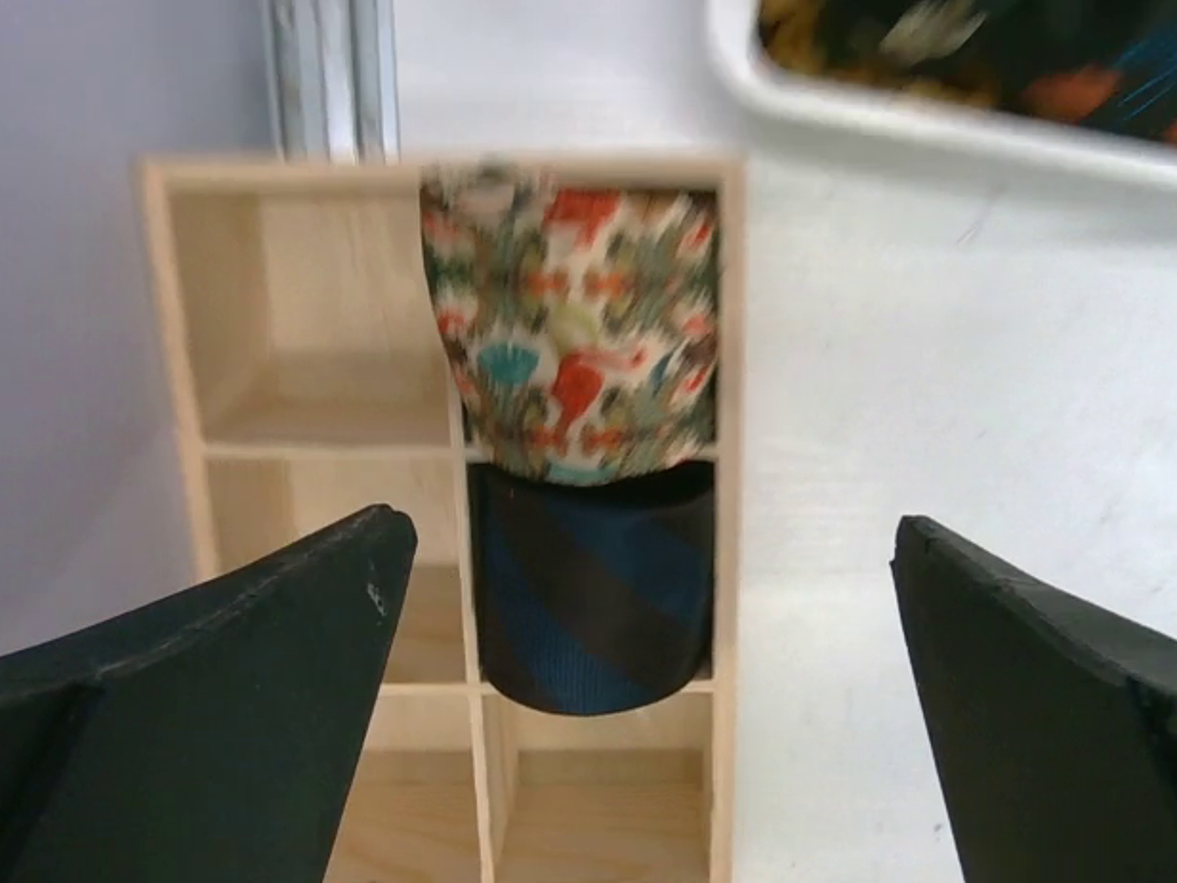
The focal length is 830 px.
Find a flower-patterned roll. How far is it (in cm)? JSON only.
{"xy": [571, 271], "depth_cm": 19.0}
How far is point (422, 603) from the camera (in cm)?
28.6
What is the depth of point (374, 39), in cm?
25.7
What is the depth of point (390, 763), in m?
0.315
